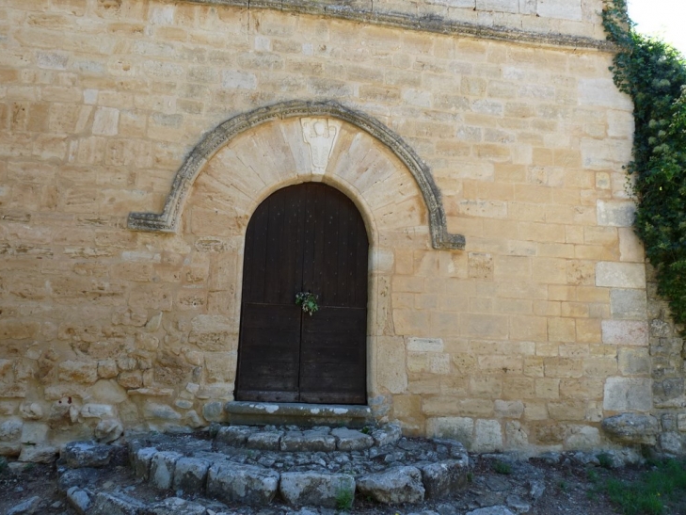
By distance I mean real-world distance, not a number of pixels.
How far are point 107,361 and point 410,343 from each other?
8.52 feet

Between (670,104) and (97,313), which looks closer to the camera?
(97,313)

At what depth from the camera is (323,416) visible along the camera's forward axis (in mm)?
4738

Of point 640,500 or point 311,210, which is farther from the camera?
point 311,210

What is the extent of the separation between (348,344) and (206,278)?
1.42 m

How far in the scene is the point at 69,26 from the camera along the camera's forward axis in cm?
501

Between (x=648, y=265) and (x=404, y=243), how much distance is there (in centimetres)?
255

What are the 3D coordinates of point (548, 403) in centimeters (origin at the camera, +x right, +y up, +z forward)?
(191, -135, 517)

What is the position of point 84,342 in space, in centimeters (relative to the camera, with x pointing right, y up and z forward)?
(-214, -70, 460)

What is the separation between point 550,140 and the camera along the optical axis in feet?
18.5

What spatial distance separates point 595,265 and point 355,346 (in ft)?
8.22

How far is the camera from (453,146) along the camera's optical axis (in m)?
5.43

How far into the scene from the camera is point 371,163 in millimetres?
5250

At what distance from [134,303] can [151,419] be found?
970 mm

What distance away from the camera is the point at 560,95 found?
18.8 ft

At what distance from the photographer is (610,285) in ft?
17.9

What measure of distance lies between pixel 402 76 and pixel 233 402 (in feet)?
11.3

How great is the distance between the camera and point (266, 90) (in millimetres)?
5206

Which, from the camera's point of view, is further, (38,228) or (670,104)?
(670,104)

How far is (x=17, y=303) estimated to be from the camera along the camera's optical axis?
4.56m

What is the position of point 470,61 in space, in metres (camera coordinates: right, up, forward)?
(1.29, 1.98, 5.62)
